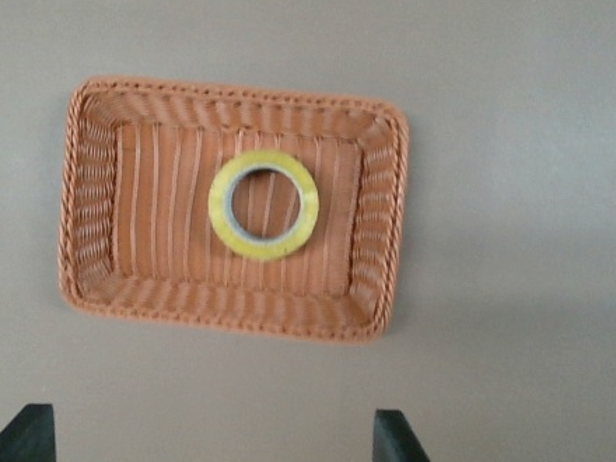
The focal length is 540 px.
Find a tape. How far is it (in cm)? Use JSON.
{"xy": [263, 205], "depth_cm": 60.5}
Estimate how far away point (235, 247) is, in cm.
57.9
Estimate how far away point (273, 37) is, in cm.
59.7
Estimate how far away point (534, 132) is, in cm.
58.5
